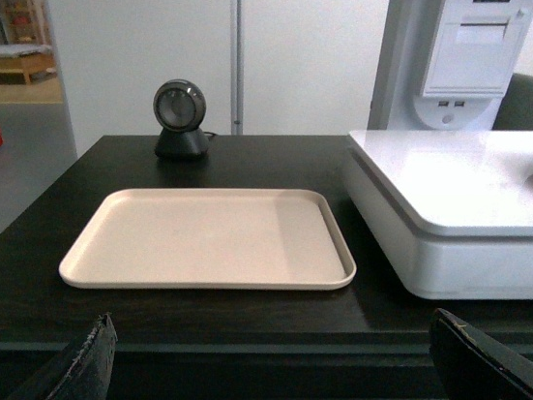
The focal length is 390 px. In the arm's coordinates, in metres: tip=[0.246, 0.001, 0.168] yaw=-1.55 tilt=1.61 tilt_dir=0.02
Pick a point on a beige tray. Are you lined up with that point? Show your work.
Beige tray: at (207, 240)
Going straight down, the gripper lands: below the image
Offset right in the image ≈ -0.039 m
Offset up in the image ≈ 0.331 m
Image right, in the arm's axes = (cos(yaw), sin(yaw)) = (cos(-1.55), sin(-1.55)) = (0.021, -1.000)
Image up, in the arm's axes = (-sin(yaw), cos(yaw)) = (1.000, 0.021)
Move = offset right × image right + offset up × image up = -0.039 × (0.021, -1.000) + 0.331 × (1.000, 0.021) = (0.330, 0.046) m
Goal = tip + move = (0.246, 0.001) + (0.330, 0.046) = (0.576, 0.047) m
Distance to move = √(0.330² + 0.046²) = 0.333 m
Lined up (within 0.02 m)? 0.333 ≥ 0.02, so no
